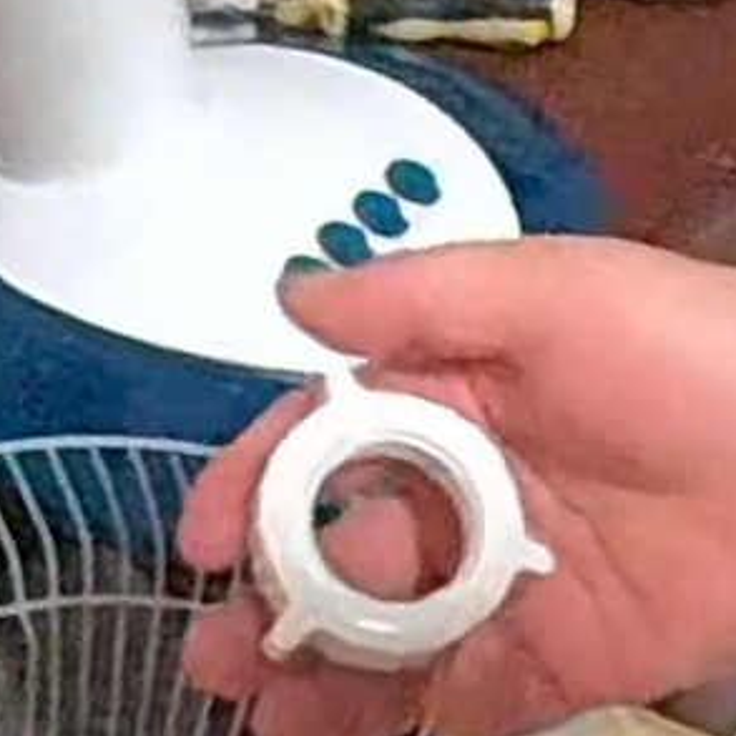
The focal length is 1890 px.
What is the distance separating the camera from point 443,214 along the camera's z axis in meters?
0.616

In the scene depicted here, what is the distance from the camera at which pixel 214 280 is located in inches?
23.92

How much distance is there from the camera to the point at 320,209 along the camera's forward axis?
621 millimetres

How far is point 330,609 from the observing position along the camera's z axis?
34.1 cm

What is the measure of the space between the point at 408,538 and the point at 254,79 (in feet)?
1.046

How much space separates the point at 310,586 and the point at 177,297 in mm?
278

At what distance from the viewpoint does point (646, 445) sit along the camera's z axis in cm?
34.2

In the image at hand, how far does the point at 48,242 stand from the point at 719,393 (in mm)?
345

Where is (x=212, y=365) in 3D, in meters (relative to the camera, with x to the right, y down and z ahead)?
(-0.049, -0.001, 0.596)

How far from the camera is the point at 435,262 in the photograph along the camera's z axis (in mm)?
347

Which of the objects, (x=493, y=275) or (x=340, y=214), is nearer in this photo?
(x=493, y=275)

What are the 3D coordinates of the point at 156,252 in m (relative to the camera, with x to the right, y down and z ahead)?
(-0.070, -0.038, 0.622)

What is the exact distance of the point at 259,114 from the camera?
0.649 meters

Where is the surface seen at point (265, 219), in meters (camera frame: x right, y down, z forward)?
(-0.034, -0.049, 0.621)

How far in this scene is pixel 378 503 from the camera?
37.8 centimetres

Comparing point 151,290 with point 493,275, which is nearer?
point 493,275

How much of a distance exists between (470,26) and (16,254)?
0.207m

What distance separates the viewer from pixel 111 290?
61.5cm

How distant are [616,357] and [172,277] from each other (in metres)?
0.295

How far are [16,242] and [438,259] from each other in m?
0.319
